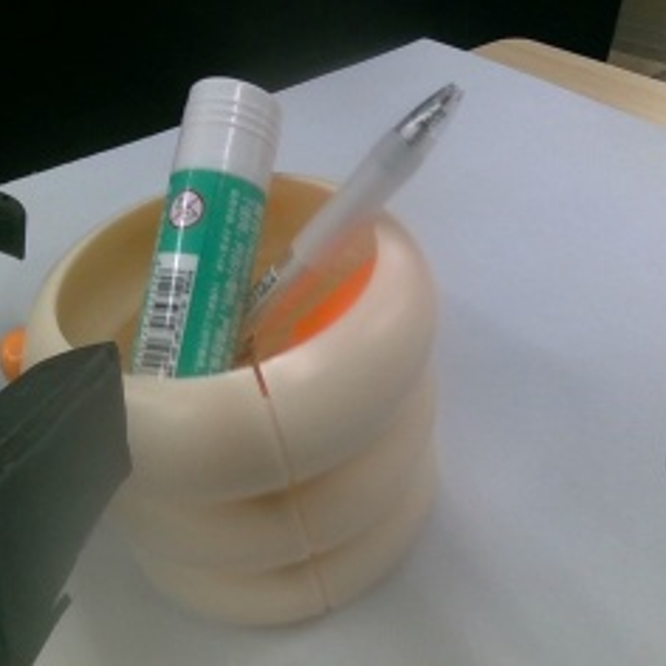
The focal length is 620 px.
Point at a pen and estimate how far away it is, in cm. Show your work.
Position in the image: (396, 156)
Edge pixels: (244, 331), (455, 88)
Apparent size = sqrt((455 - 244)**2 + (331 - 88)**2) = 322 px
True size ~ 7.8 cm
Depth = focal length * true size / apparent size = 620 * 7.8 / 322 = 15.0 cm
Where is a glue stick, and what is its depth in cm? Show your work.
Position in the image: (210, 232)
Edge pixels: (163, 221), (254, 241)
Apparent size = sqrt((254 - 163)**2 + (241 - 221)**2) = 93 px
True size ~ 2.3 cm
Depth = focal length * true size / apparent size = 620 * 2.3 / 93 = 15.3 cm
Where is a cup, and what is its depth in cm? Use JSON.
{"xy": [272, 503], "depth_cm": 14.0}
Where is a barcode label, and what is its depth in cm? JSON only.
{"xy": [167, 300], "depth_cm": 14.5}
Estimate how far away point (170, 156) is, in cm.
41.7
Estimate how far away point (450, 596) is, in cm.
18.1
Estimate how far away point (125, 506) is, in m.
0.147
